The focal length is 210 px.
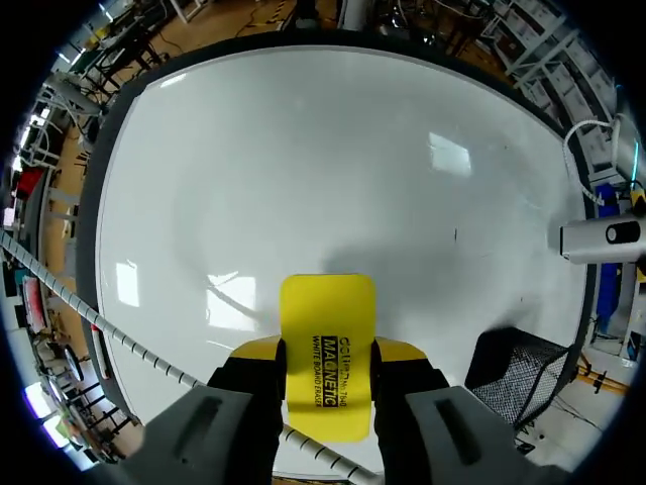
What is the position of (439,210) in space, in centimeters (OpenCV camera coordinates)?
(10.2, -3.4, 17.4)

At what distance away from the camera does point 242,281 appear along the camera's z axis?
0.553ft

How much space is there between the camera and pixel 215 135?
17.3 cm

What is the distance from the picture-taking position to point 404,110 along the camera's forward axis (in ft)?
0.58

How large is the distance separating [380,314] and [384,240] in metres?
0.06

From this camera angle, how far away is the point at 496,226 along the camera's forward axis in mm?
175

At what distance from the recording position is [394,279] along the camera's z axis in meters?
0.17

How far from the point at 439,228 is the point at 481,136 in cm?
14.1

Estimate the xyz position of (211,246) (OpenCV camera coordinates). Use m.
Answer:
(-0.104, -0.001, 0.169)

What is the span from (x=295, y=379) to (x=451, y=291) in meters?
0.16

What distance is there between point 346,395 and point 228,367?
0.06 metres

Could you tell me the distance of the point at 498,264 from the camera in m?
0.17

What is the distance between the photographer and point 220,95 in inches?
6.88

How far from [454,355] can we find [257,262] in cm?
21.2

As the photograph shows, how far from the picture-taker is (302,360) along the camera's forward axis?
0.09 meters

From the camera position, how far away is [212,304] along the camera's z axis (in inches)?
6.57

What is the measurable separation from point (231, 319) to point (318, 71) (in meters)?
0.27

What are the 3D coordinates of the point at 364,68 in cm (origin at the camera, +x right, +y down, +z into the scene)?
(4.2, -20.7, 17.9)
